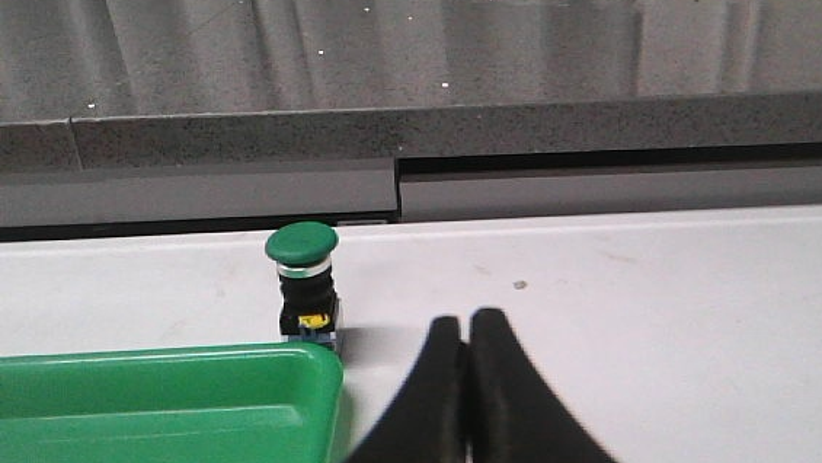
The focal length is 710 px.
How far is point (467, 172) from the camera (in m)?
0.552
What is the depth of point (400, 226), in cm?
55.4
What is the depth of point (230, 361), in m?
0.377
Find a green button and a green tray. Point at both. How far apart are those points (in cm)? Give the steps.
Green button: at (298, 245), depth ≈ 38.1 cm
Green tray: at (189, 441), depth ≈ 36.0 cm
Gap across the image ≈ 10.7 cm
Depth gap = 38.1 - 36.0 = 2.1 cm
Total distance = √(gap across the image² + depth gap²) = √(10.7² + 2.1²) = 10.9 cm
